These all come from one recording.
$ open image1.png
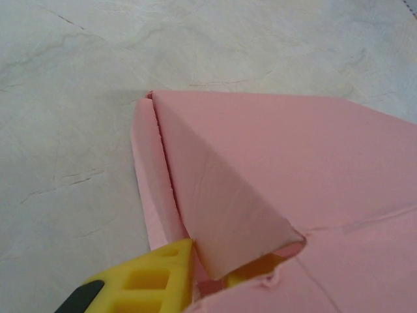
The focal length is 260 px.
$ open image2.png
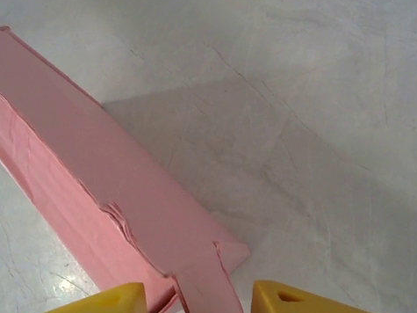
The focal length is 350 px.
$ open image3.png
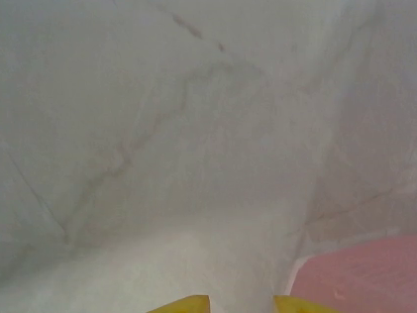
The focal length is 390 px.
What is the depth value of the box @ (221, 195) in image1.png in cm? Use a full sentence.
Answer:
The estimated depth of the box @ (221, 195) in image1.png from the camera is 7.9 cm.
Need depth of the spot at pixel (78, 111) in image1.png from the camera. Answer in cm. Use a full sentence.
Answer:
Measured from the camera, the spot at pixel (78, 111) in image1.png is 14.8 cm away.
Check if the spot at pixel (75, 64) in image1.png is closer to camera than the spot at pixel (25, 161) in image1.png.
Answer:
no
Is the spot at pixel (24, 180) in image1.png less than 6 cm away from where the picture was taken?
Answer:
no
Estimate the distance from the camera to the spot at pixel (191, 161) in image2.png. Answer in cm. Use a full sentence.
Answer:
Looking through the camera, the spot at pixel (191, 161) in image2.png is about 23.5 cm away.
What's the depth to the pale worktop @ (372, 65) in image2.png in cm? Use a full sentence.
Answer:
From the look of it, the pale worktop @ (372, 65) in image2.png is 22.6 cm from the camera.
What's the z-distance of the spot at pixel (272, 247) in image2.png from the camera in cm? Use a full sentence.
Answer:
The distance from the camera to the spot at pixel (272, 247) in image2.png is 21.1 cm.
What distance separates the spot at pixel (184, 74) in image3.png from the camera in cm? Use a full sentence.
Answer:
The camera's distance to the spot at pixel (184, 74) in image3.png comes out to 11.5 cm.
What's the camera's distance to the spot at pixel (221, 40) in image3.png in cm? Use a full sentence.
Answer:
The camera sees the spot at pixel (221, 40) in image3.png at a depth of 11.7 cm.
